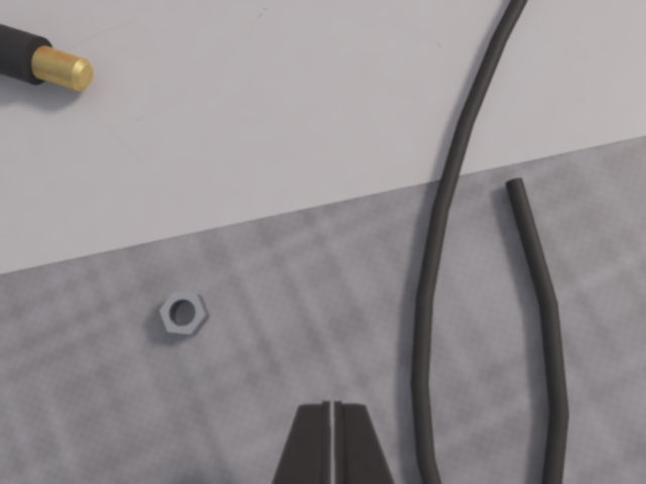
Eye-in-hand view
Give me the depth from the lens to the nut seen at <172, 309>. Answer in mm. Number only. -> 138
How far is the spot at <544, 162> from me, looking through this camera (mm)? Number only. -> 144
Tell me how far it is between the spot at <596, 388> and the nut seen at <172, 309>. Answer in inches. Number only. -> 3.9
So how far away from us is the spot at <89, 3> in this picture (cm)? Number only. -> 16.1
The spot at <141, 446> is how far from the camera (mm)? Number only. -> 135
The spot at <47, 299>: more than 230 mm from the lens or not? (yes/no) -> No.
